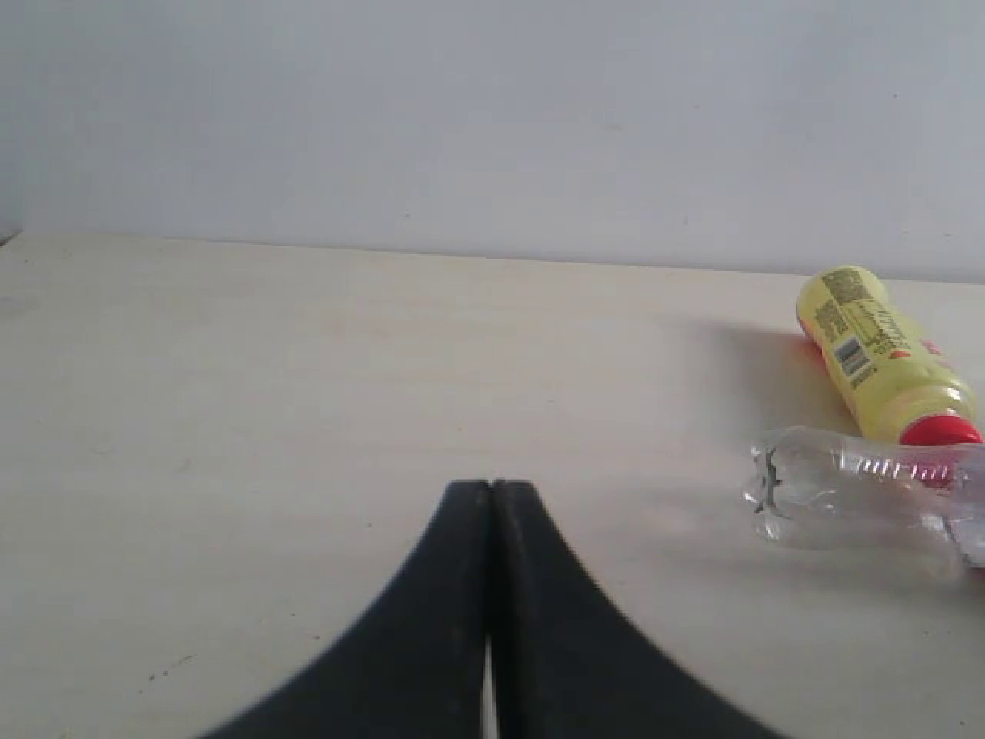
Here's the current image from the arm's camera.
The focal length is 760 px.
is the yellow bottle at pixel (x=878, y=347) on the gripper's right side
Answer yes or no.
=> Yes
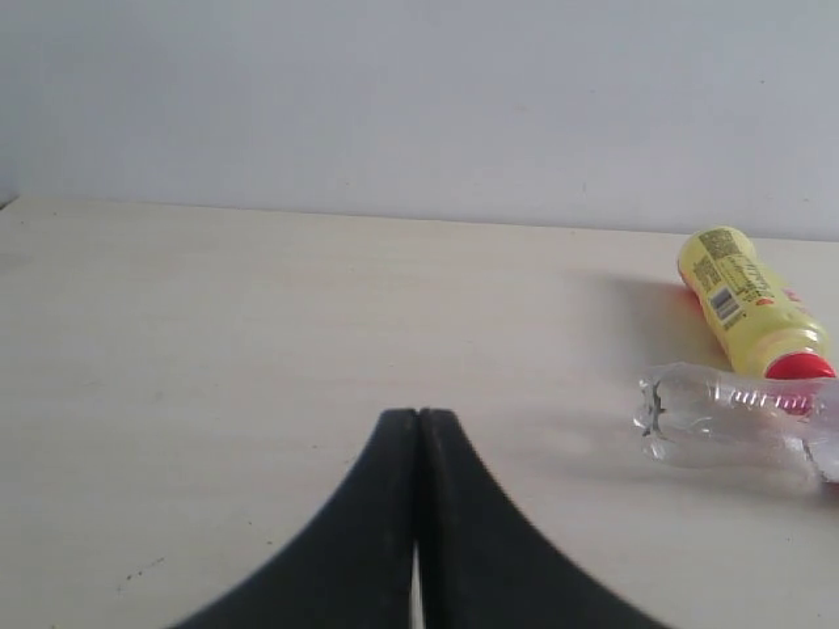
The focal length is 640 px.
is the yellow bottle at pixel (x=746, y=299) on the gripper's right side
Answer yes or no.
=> Yes
